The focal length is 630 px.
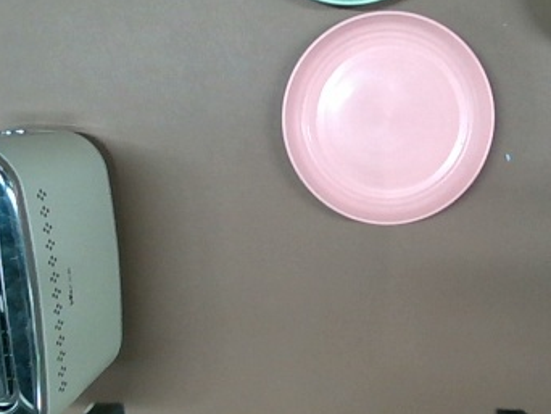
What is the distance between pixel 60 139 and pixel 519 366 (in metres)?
0.498

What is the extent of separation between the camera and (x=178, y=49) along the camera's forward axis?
623mm

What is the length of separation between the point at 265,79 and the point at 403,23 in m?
0.144

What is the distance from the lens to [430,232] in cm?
61.2

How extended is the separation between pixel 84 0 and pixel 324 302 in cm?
37.9

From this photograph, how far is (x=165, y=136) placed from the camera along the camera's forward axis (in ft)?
2.094

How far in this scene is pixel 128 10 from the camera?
0.624 m

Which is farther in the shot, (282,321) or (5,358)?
(282,321)

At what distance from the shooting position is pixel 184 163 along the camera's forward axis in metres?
0.639

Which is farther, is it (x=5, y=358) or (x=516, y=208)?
(x=516, y=208)

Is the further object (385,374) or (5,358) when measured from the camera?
(385,374)

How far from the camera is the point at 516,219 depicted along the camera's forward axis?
0.596 meters

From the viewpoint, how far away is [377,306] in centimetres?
63.1

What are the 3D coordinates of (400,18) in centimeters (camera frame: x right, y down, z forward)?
(11.8, -17.8, 57.9)

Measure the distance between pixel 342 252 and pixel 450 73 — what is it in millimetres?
205

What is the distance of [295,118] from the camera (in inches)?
23.77

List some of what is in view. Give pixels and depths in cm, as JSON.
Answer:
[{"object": "pink plate", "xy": [385, 118], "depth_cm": 60.1}]

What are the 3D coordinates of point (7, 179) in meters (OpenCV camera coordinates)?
(-0.195, -0.020, 0.483)
